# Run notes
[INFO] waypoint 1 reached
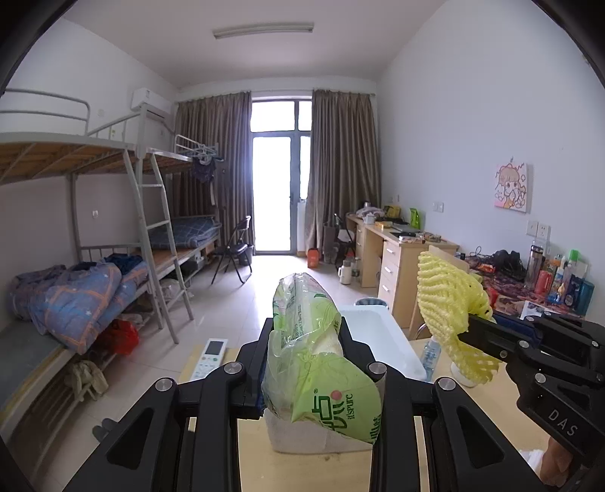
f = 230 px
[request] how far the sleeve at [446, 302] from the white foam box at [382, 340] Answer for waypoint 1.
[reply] Somewhere around 0.221 meters.
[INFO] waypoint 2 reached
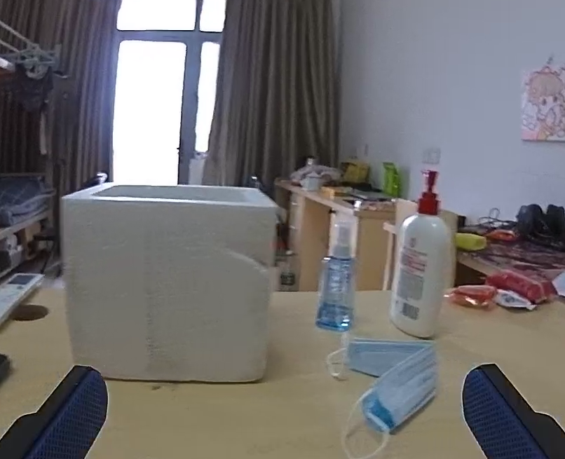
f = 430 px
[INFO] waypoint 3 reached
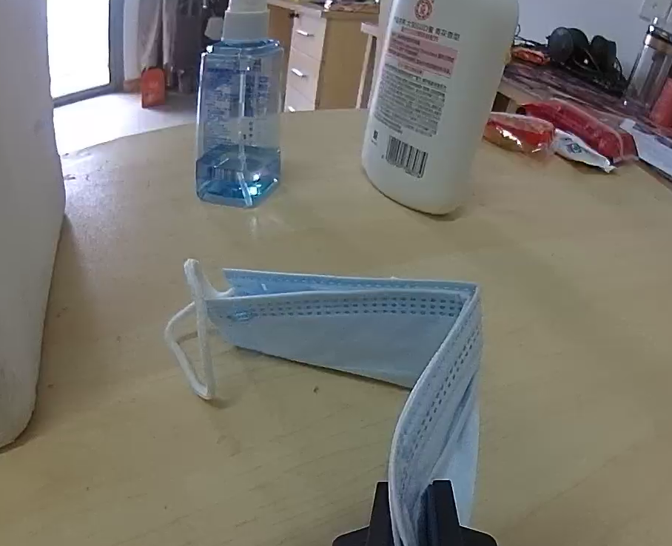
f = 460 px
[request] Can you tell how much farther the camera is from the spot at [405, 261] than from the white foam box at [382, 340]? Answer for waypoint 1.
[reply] Close to 1.290 meters.
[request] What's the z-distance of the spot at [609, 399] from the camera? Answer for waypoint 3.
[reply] It's about 0.156 meters away.
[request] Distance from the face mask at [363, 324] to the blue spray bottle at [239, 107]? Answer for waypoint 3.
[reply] I'd say 0.137 meters.
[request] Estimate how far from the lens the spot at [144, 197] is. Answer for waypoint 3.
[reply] 0.248 meters or so.
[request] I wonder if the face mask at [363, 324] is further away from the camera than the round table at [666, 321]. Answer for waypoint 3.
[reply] No.
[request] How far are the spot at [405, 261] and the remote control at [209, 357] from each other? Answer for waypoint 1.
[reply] roughly 1.520 meters
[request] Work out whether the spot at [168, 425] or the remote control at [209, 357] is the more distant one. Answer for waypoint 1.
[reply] The remote control at [209, 357] is further.
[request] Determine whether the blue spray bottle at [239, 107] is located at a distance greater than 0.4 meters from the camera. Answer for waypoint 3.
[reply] No.
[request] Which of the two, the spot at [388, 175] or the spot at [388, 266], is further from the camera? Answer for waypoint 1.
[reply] Farther: the spot at [388, 175]
